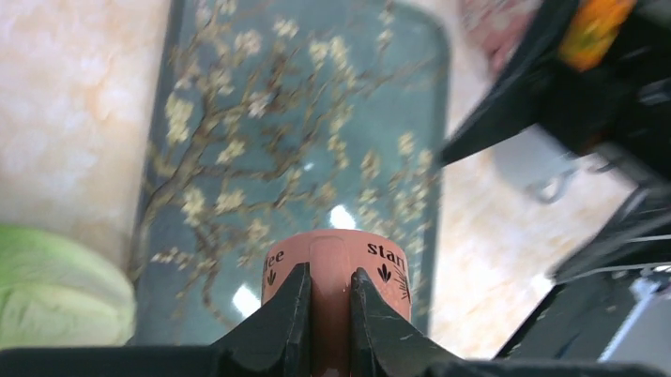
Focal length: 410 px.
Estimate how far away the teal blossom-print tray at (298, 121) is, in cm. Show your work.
Real size ≈ 31.0 cm
Edges: (147, 165), (437, 182)
Size in the image = √((437 - 147)² + (182 - 165)²) = 290 px
Distance from the camera = focal length · real size / size in the image = 410 · 31.0 / 290 = 43.8 cm
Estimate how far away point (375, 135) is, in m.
0.447
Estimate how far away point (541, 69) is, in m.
0.226
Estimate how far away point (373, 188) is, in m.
0.443
